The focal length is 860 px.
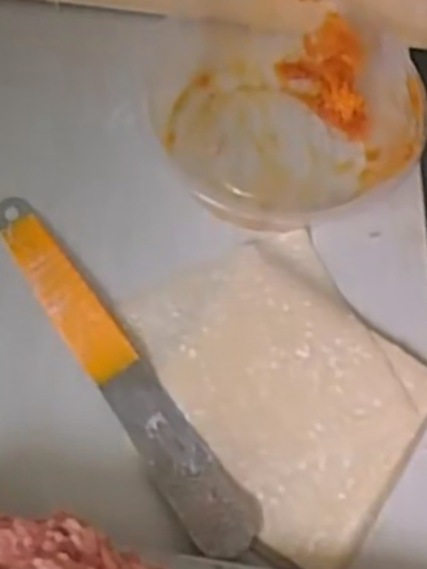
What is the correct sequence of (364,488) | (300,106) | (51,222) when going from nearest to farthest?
(364,488) → (51,222) → (300,106)

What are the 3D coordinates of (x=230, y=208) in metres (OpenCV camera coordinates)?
(0.007, -0.031, 0.348)

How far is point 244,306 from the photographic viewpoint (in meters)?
0.329

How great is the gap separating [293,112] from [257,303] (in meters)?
0.093

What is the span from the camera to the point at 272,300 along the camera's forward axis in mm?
332

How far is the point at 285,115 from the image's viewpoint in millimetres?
371

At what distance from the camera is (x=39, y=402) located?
31.2 centimetres

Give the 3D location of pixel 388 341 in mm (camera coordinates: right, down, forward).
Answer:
(65, 20, 332)

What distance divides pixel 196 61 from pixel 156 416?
6.37 inches

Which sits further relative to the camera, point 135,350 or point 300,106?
point 300,106

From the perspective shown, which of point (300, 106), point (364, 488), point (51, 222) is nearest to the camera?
point (364, 488)

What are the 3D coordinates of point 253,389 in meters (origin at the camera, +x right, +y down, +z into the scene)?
(0.014, 0.036, 0.316)

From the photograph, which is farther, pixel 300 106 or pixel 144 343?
pixel 300 106

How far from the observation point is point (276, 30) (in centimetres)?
37.9

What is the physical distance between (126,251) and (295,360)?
0.077m

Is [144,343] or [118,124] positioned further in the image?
[118,124]

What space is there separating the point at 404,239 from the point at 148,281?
0.345 feet

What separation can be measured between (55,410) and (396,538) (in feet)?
0.404

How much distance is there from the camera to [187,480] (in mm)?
301

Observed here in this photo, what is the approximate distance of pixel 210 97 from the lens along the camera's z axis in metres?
0.372

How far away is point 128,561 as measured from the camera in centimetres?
27.0

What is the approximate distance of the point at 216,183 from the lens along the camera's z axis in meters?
0.352

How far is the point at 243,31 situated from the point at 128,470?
19.6cm
